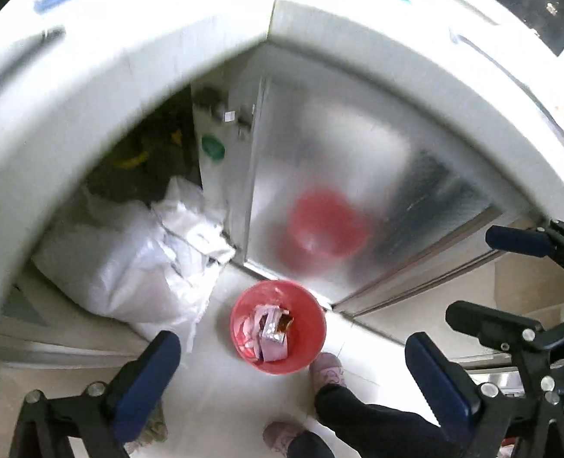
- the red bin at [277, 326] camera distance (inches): 28
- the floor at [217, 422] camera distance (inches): 23
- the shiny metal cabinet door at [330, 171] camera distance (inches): 13
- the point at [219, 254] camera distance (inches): 26
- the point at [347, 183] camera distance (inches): 13
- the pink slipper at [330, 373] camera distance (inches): 26
